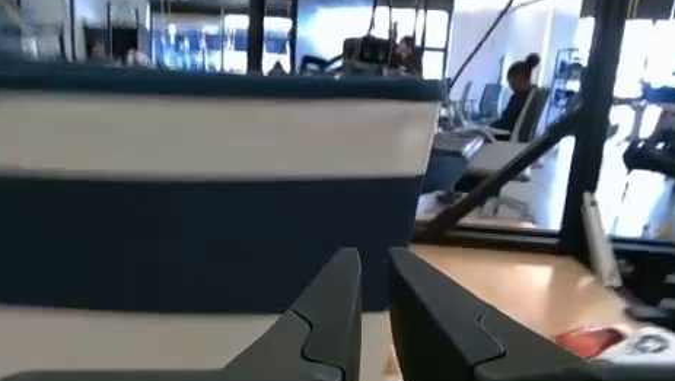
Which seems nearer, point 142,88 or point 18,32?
point 142,88

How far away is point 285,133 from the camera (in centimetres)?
19.6

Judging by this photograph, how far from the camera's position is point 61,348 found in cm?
22.0

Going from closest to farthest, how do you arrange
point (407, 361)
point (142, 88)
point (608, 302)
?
point (407, 361), point (142, 88), point (608, 302)

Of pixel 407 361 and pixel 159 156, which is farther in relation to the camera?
pixel 159 156

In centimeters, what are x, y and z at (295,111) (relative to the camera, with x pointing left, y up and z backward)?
(1.8, 3.2, -19.3)

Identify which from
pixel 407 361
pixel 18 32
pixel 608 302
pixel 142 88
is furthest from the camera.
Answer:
pixel 18 32

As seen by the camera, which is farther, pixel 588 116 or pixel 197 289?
pixel 588 116

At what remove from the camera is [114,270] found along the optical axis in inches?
8.12

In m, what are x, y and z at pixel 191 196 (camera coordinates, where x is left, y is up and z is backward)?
(0.062, -0.002, -0.199)

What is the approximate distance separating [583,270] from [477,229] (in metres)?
0.173

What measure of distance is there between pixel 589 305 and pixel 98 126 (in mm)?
615

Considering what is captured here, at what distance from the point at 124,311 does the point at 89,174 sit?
0.065m

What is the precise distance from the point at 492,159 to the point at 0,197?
113.3 cm

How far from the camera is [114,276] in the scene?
20.7cm

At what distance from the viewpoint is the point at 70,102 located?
183mm

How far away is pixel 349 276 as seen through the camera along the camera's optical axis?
8.8cm

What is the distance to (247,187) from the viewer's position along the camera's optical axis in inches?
7.89

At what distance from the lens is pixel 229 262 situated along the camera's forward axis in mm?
210

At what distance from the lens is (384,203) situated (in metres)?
0.210

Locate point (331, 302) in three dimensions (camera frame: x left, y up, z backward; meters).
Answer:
(0.001, -0.018, -0.077)

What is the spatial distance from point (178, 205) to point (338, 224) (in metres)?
0.070

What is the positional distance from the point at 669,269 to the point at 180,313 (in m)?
0.813
